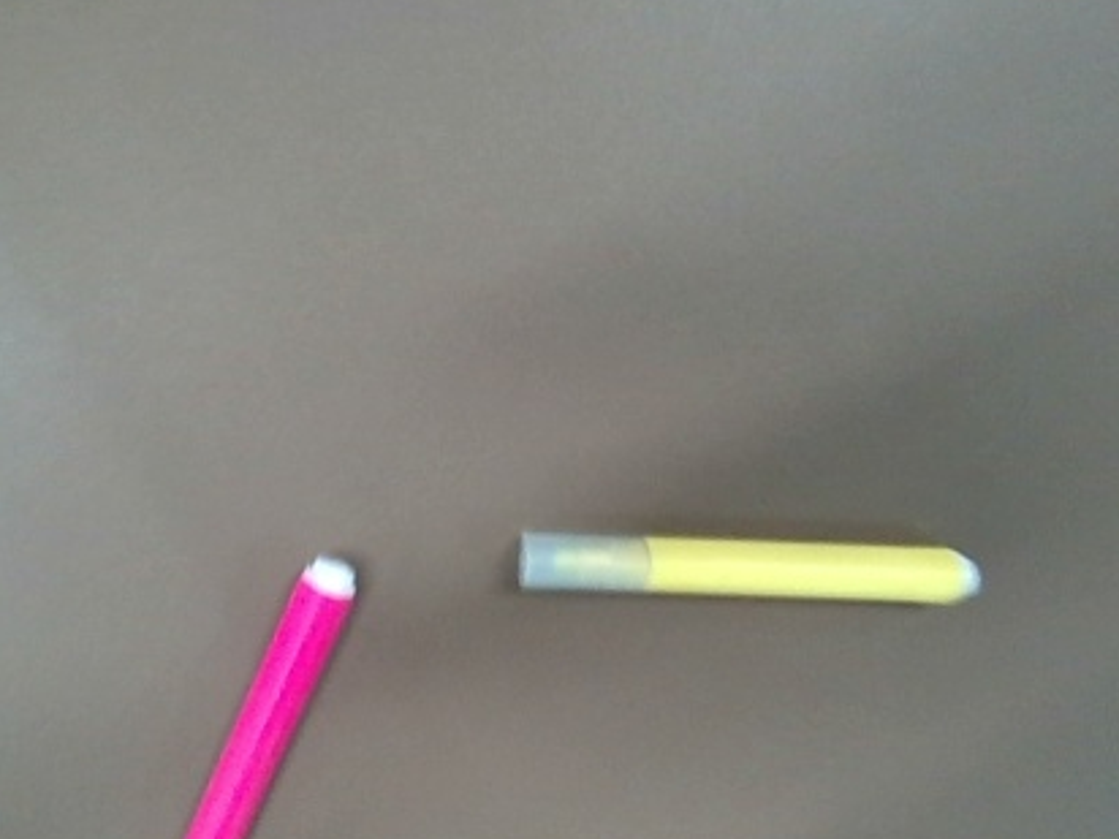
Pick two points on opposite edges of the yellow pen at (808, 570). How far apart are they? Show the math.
True size ≈ 13.6 cm
Endpoints: (519, 560), (978, 576)
Size in pixels = √((978 − 519)² + (576 − 560)²) = 459 px
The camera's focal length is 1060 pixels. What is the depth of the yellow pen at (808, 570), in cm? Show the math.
Depth = focal length × true size ÷ size in pixels = 1060 × 13.6 ÷ 459 = 31.4 cm
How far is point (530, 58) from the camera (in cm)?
27.6
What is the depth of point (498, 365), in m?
0.29
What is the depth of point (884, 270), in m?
0.29
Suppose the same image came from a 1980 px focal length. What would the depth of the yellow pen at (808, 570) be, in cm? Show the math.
Depth = focal length × true size ÷ size in pixels = 1980 × 13.6 ÷ 459 = 58.7 cm
